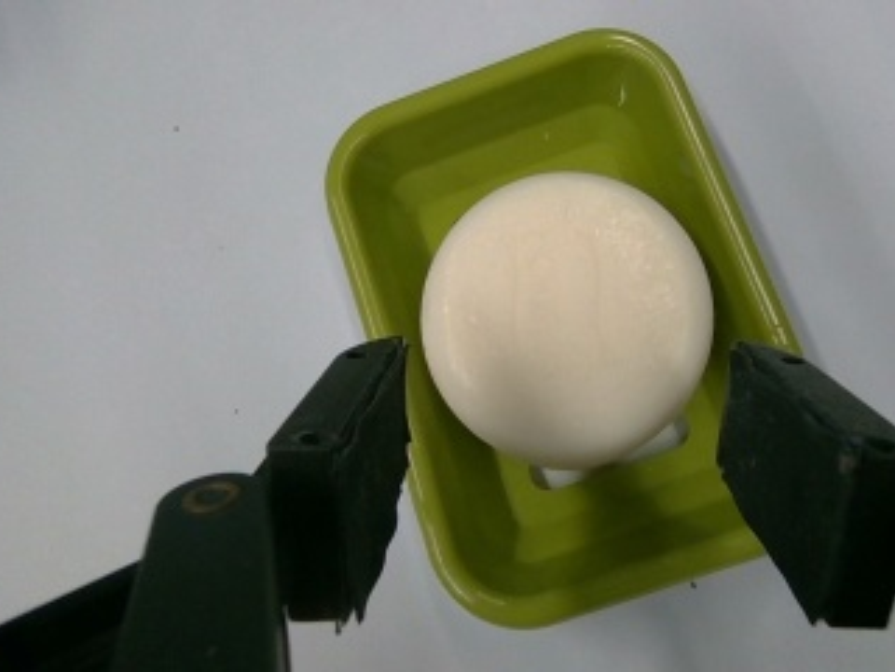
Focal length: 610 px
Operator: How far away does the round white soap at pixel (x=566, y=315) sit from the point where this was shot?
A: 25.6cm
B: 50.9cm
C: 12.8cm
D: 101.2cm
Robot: C
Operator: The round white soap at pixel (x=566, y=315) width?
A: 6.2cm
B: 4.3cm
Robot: A
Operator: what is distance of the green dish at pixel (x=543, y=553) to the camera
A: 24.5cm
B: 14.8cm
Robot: B
